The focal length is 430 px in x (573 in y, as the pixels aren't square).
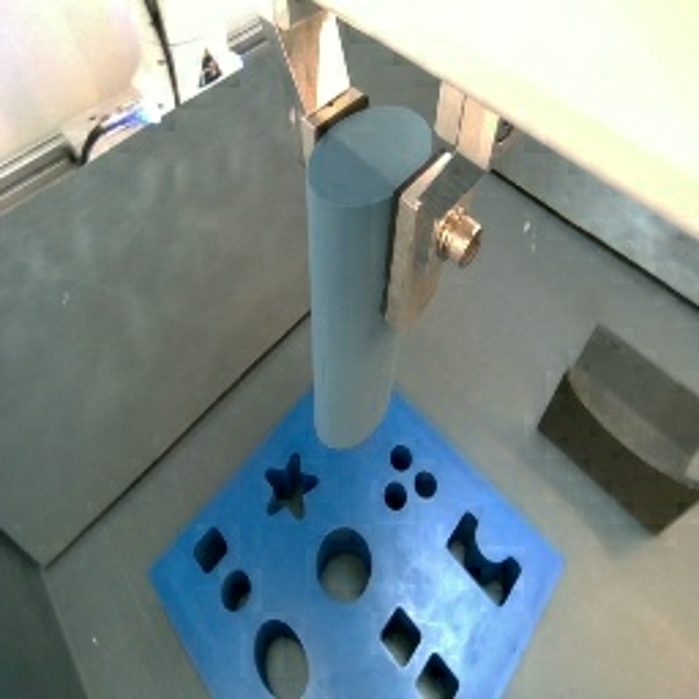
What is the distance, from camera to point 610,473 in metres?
0.384

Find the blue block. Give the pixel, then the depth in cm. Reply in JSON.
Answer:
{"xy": [219, 536], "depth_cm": 34.9}

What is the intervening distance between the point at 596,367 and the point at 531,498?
0.425 ft

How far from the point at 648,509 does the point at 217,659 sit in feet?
1.210

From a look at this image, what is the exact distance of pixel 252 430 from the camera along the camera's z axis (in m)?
0.444

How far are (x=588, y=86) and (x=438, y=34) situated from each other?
28 mm

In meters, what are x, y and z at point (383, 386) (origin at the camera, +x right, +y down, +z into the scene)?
(0.018, 0.010, 0.178)

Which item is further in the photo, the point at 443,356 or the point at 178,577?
the point at 443,356

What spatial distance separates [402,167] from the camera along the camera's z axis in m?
0.122

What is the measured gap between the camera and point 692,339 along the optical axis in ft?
1.554

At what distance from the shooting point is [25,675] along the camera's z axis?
30.3 centimetres

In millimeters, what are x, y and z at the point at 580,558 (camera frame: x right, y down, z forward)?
(209, 135, 371)

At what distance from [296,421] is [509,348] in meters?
0.252

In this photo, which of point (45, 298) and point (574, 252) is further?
point (574, 252)

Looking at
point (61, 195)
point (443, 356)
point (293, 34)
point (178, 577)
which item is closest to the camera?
point (293, 34)

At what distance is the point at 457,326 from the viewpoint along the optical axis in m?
0.497

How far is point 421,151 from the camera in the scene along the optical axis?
12.6cm

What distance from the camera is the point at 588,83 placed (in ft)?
0.210
